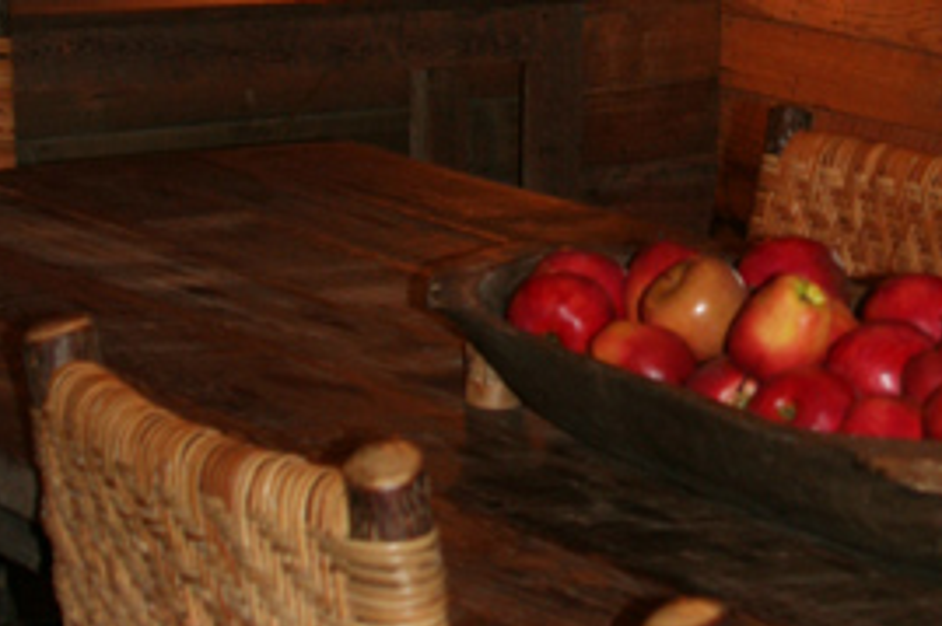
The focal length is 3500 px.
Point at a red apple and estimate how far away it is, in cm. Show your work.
Location: (786, 326)
Edge pixels: (730, 354), (838, 302)
Span in the image = √((838 − 730)² + (354 − 302)²) = 120 px
Real span ≈ 9.8 cm
Distance = focal length × real span / span in the image = 3500 × 9.8 / 120 = 285.8 cm
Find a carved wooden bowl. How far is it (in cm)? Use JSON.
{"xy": [898, 480], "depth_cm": 260.3}
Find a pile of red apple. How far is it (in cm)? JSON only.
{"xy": [842, 344], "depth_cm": 282.3}
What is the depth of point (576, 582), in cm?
273.8
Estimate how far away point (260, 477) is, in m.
2.375
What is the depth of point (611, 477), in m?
2.964
